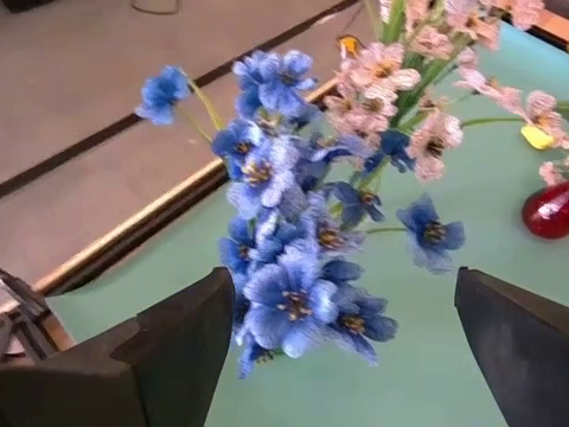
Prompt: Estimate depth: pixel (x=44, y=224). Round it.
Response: around 154 cm

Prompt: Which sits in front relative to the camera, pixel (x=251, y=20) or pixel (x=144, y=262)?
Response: pixel (x=144, y=262)

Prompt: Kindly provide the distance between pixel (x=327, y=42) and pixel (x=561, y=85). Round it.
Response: around 163 cm

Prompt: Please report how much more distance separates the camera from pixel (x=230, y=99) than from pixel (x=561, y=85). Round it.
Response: around 123 cm

